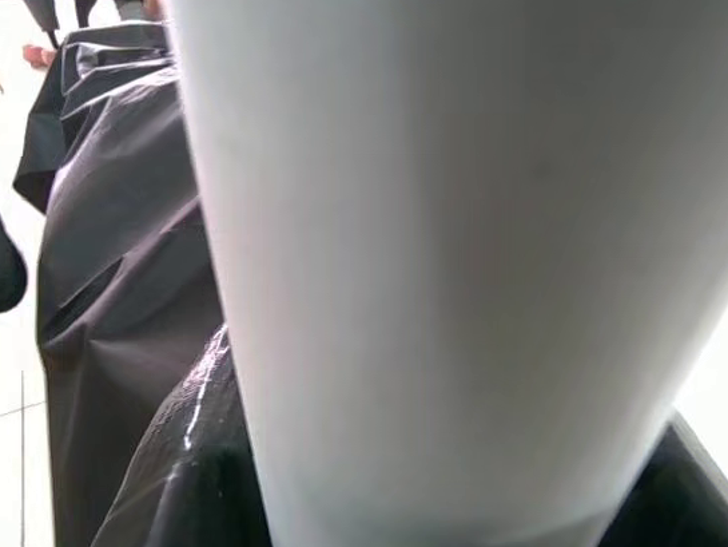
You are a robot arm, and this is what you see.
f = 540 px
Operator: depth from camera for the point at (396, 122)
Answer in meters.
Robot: 0.040 metres
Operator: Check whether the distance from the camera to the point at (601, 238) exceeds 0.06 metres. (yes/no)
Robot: no
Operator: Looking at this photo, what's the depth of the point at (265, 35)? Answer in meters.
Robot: 0.041 metres
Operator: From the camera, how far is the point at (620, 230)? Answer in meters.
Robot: 0.043 metres
